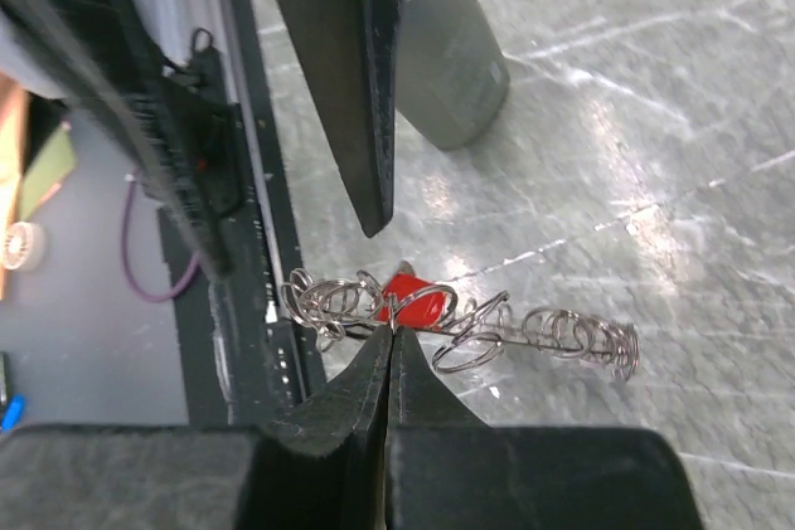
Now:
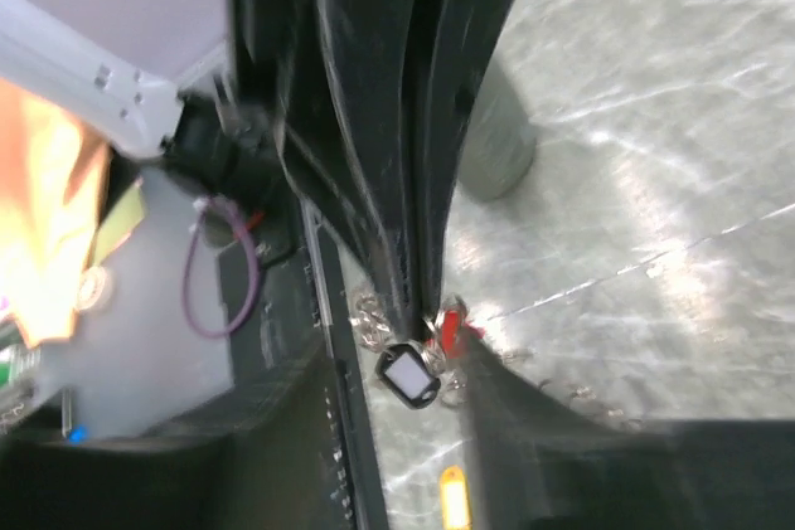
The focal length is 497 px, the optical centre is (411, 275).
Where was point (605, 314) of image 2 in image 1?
[579, 274]
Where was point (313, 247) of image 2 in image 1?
[263, 199]
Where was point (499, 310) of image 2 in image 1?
[466, 269]
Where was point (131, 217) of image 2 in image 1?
[60, 165]
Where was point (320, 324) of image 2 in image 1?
[273, 284]
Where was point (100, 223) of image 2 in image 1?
[25, 169]
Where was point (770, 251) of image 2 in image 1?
[760, 206]
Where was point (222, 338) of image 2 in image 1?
[166, 302]
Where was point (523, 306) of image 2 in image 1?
[492, 265]
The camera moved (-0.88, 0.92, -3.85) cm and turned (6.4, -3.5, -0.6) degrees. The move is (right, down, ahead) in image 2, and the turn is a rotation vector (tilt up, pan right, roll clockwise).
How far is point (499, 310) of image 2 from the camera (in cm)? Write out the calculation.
Same point in image 1: (466, 269)
Lens distortion: small
With the camera's turn undone = (466, 269) rotated by (-6.4, 3.5, 0.6) degrees = (497, 326)
Disparity in y = 326 - 310 = 16 px
Pixels from centre = 326 - 275 = 51 px
Depth = (focal length * move down - pixels from centre * move ahead) / disparity = (497 * 0.92 - 51 * (-3.85)) / 16 = (457.24 - (-196.35)) / 16 = 653.59 / 16 = 40.8 cm
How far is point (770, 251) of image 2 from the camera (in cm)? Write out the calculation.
Same point in image 1: (760, 206)
Lens distortion: small
With the camera's turn undone = (760, 206) rotated by (-6.4, 3.5, 0.6) degrees = (804, 264)
Disparity in x = 804 - 770 = 34 px
Pixels from centre = 804 - 411 = 393 px
Depth = (focal length * move right - pixels from centre * move ahead) / disparity = (497 * (-0.88) - 393 * (-3.85)) / 34 = (-437.36 - (-1513.05)) / 34 = 1075.69 / 34 = 31.6 cm
